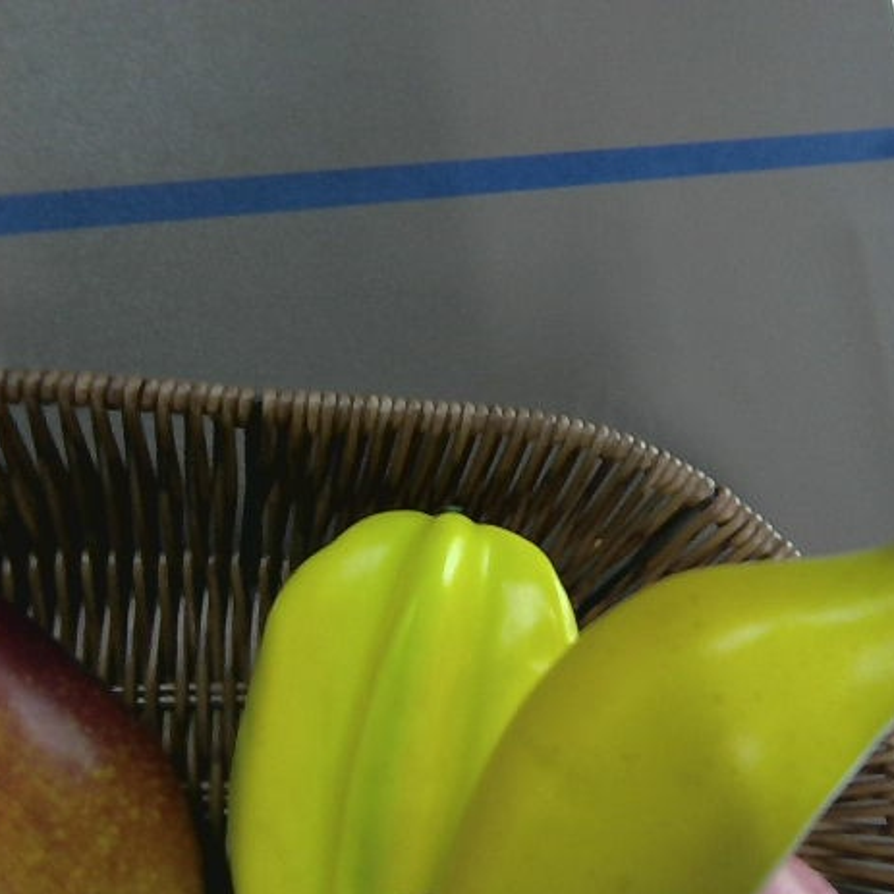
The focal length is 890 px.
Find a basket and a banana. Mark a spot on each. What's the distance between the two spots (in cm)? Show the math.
Basket: at (143, 512), depth ~ 20.7 cm
Banana: at (705, 719), depth ~ 14.1 cm
Gap across the image ~ 11.7 cm
Depth gap = 20.7 - 14.1 = 6.6 cm
Total distance = sqrt(gap across the image**2 + depth gap**2) = sqrt(11.7**2 + 6.6**2) = 13.4 cm
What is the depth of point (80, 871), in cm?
15.9
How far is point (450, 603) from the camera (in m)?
0.17
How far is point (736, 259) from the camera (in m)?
0.27
